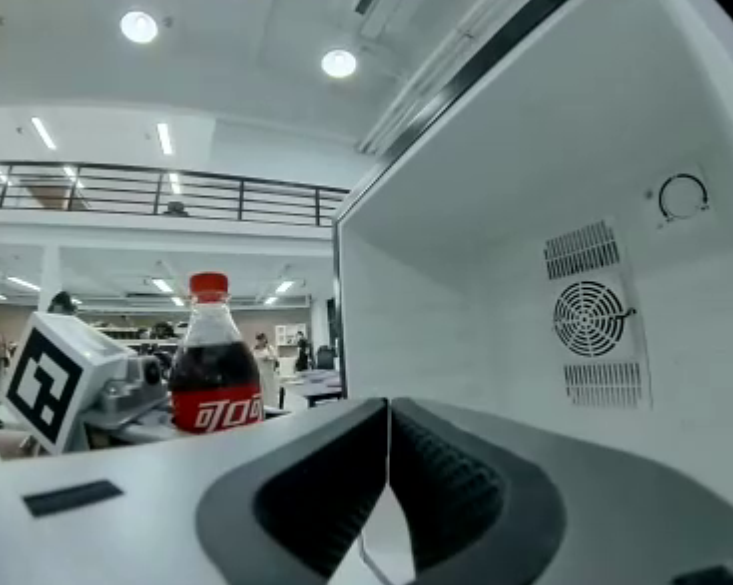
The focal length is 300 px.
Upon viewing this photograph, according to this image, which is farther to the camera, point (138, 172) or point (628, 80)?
point (138, 172)

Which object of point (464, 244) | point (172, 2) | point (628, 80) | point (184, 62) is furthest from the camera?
point (184, 62)

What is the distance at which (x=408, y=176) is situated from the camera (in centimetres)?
25.5

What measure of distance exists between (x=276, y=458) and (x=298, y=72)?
4.706 m

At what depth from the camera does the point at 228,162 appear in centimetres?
413.6

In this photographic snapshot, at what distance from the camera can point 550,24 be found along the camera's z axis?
9.9cm

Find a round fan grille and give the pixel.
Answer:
(592, 320)

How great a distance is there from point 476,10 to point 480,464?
4.263 meters

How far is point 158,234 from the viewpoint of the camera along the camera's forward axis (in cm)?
365.3

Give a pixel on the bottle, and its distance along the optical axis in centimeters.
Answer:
(214, 376), 18.5 centimeters

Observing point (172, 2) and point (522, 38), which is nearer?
point (522, 38)

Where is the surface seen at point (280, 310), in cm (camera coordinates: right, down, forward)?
(-153.1, 33.5, 534.2)

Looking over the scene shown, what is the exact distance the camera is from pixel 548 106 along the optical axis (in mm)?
154

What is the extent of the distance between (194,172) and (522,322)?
481.7 cm

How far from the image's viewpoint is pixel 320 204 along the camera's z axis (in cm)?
464.2

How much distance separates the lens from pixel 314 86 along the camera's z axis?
12.378ft

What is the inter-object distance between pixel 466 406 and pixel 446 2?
4.191 metres

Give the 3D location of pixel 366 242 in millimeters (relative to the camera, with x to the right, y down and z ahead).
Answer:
(0, -64, 385)

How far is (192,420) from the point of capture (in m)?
0.180
